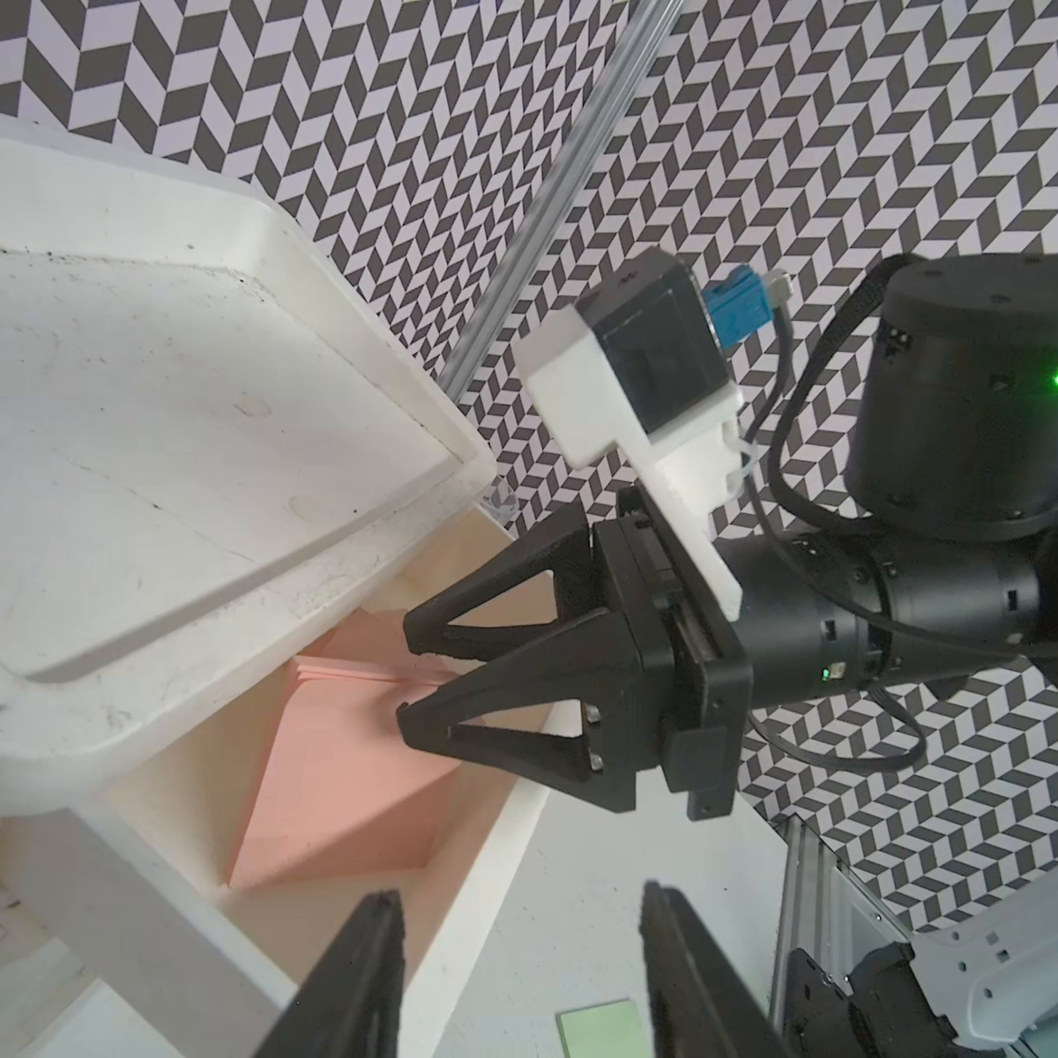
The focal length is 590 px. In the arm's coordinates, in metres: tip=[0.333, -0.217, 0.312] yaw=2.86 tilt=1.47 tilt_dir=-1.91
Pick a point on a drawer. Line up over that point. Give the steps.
Drawer: at (115, 868)
Where the gripper would land: (358, 1041)
Offset right in the image ≈ -0.058 m
Offset up in the image ≈ 0.029 m
Image right, in the arm's axes = (cos(yaw), sin(yaw)) = (cos(2.86), sin(2.86)) = (-0.961, 0.278)
Image up, in the arm's axes = (-sin(yaw), cos(yaw)) = (-0.278, -0.961)
Move = offset right × image right + offset up × image up = -0.058 × (-0.961, 0.278) + 0.029 × (-0.278, -0.961) = (0.048, -0.044) m
Goal = tip + move = (0.333, -0.217) + (0.048, -0.044) = (0.381, -0.261) m
Distance to move = √(0.048² + (-0.044)²) = 0.065 m
Lined up to begin with (within 0.02 m)? 0.065 ≥ 0.02, so no
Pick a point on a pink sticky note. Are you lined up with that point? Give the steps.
Pink sticky note: at (350, 802)
Where the gripper would land: (358, 1041)
Offset right in the image ≈ 0.004 m
Offset up in the image ≈ 0.094 m
Image right, in the arm's axes = (cos(yaw), sin(yaw)) = (cos(2.86), sin(2.86)) = (-0.961, 0.278)
Image up, in the arm's axes = (-sin(yaw), cos(yaw)) = (-0.278, -0.961)
Move = offset right × image right + offset up × image up = 0.004 × (-0.961, 0.278) + 0.094 × (-0.278, -0.961) = (-0.030, -0.089) m
Goal = tip + move = (0.333, -0.217) + (-0.030, -0.089) = (0.303, -0.306) m
Distance to move = √((-0.030)² + (-0.089)²) = 0.094 m
Lined up (within 0.02 m)? 0.094 ≥ 0.02, so no
